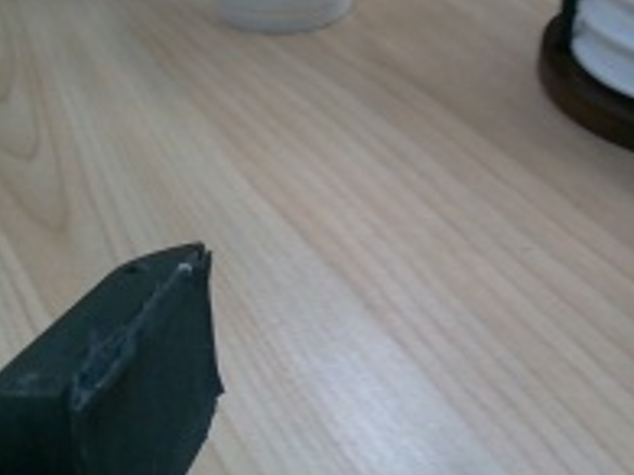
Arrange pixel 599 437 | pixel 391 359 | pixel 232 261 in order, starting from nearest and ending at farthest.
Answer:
pixel 599 437 → pixel 391 359 → pixel 232 261

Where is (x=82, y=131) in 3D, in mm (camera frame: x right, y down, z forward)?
(-77, -35, 250)

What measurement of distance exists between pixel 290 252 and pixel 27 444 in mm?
135

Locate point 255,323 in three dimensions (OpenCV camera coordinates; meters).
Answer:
(-0.015, 0.022, 0.182)

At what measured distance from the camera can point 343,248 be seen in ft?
0.653

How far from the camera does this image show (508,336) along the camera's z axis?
0.561 ft

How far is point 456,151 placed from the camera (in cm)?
22.9

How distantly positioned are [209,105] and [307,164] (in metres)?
0.051

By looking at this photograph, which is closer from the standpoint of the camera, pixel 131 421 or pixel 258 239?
pixel 131 421

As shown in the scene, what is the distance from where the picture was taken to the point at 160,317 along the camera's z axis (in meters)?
0.082

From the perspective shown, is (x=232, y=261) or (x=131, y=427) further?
(x=232, y=261)

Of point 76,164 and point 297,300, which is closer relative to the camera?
point 297,300

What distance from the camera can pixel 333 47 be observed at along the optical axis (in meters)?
0.284

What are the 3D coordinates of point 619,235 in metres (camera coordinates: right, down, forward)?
(0.087, 0.000, 0.194)

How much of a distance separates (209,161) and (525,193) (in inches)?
3.94

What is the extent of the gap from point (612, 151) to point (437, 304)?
0.091 meters

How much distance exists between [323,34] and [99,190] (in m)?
0.118

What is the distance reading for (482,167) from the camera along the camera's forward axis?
0.728ft

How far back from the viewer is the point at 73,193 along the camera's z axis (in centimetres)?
22.6

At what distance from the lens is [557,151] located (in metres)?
0.225

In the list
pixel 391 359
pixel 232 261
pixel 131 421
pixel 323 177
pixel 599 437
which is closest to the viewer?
pixel 131 421

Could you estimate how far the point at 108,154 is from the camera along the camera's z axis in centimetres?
24.0

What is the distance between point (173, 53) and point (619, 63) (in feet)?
0.551
